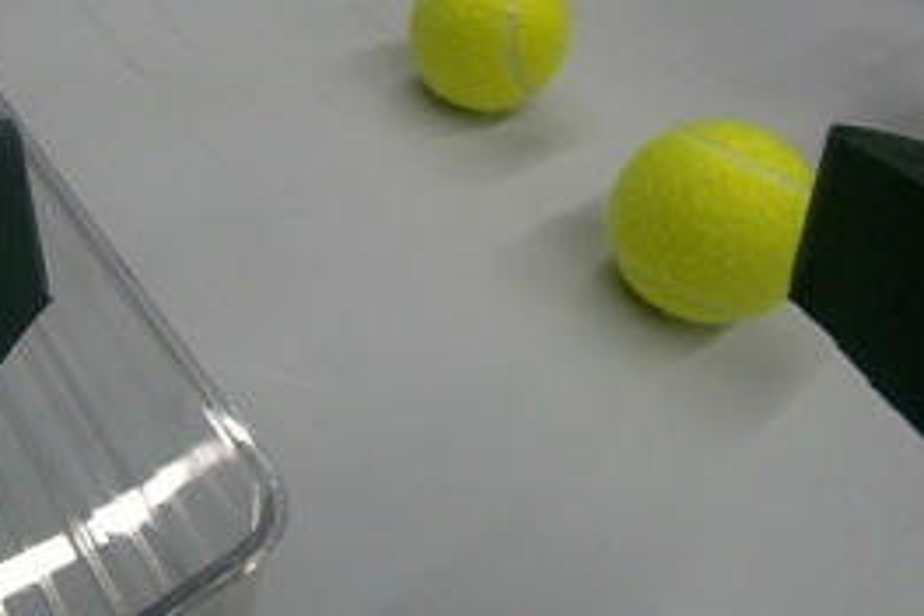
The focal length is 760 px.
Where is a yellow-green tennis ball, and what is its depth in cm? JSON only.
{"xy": [708, 204], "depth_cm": 22.7}
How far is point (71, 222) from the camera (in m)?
0.151
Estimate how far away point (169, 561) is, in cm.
17.4
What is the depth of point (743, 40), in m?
0.445
